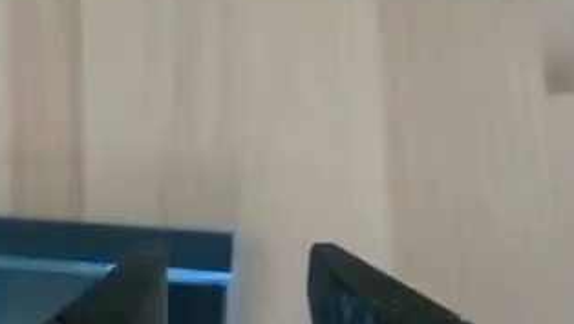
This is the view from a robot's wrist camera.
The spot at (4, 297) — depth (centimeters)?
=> Somewhere near 17.1 centimeters.
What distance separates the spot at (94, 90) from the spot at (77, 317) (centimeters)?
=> Roughly 12.5 centimeters in a straight line.
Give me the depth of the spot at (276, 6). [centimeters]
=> About 19.2 centimeters.
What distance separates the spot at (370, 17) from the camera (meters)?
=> Close to 0.193 meters.
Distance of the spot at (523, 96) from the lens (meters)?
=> Close to 0.191 meters.
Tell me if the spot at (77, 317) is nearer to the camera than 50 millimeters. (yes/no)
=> no
